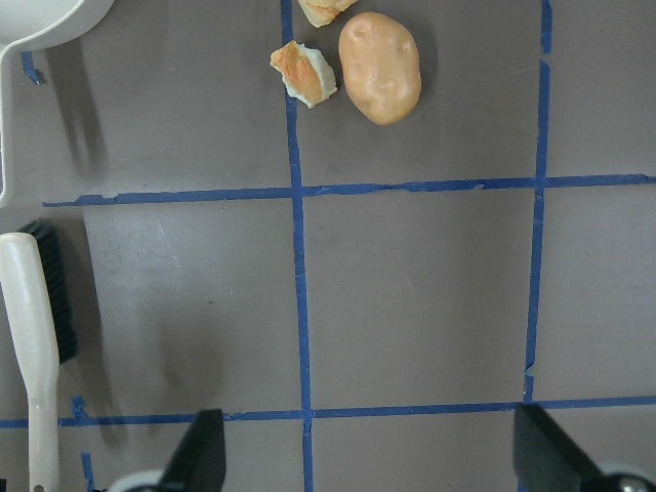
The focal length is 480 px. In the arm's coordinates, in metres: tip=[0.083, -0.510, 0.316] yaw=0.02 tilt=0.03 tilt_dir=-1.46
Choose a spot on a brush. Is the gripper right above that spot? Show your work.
Brush: at (33, 282)
Spot straight below the gripper: (342, 259)
Gap right in the picture ≈ -0.278 m
Gap up in the picture ≈ -0.005 m
Picture right, in the arm's axes = (cos(yaw), sin(yaw)) = (cos(0.02), sin(0.02)) = (1.000, 0.020)
Picture up, in the arm's axes = (-sin(yaw), cos(yaw)) = (-0.020, 1.000)
Move = gap right · picture right + gap up · picture up = -0.278 · (1.000, 0.020) + (-0.005) · (-0.020, 1.000) = (-0.278, -0.011) m
New position = tip + move = (0.083, -0.510) + (-0.278, -0.011) = (-0.195, -0.521) m
Distance to move = √((-0.278)² + (-0.011)²) = 0.278 m
Lined up (within 0.02 m)? 0.278 ≥ 0.02, so no
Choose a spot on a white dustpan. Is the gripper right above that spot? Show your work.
White dustpan: at (67, 23)
Spot straight below the gripper: (342, 259)
Gap right in the picture ≈ -0.223 m
Gap up in the picture ≈ 0.211 m
Picture right, in the arm's axes = (cos(yaw), sin(yaw)) = (cos(0.02), sin(0.02)) = (1.000, 0.020)
Picture up, in the arm's axes = (-sin(yaw), cos(yaw)) = (-0.020, 1.000)
Move = gap right · picture right + gap up · picture up = -0.223 · (1.000, 0.020) + 0.211 · (-0.020, 1.000) = (-0.227, 0.207) m
New position = tip + move = (0.083, -0.510) + (-0.227, 0.207) = (-0.144, -0.303) m
Distance to move = √((-0.227)² + 0.207²) = 0.307 m
Lined up (within 0.02 m)? 0.307 ≥ 0.02, so no
